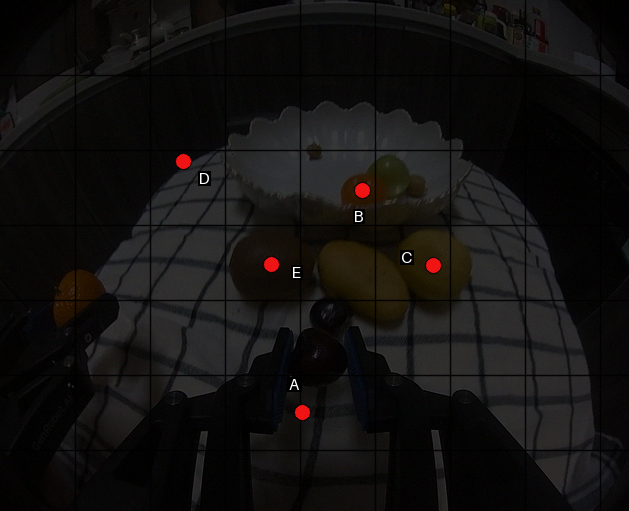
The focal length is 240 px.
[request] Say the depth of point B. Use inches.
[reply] Point B sits about 8.4 inches away.
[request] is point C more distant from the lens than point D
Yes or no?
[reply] no
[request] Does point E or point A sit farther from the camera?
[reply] Point E, by depth.
